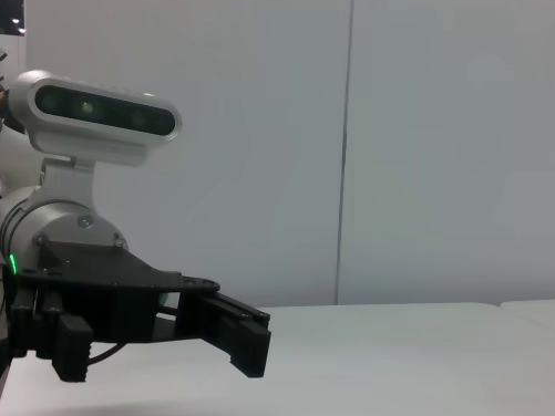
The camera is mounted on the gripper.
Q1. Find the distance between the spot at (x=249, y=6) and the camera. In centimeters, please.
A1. 87.5 centimeters

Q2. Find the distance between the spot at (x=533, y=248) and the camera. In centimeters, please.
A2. 99.7 centimeters

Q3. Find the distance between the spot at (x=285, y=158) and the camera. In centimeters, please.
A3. 91.0 centimeters

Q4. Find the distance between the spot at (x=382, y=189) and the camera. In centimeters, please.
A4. 94.2 centimeters

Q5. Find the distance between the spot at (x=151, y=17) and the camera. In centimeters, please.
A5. 84.9 centimeters

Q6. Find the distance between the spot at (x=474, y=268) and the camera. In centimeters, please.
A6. 98.2 centimeters

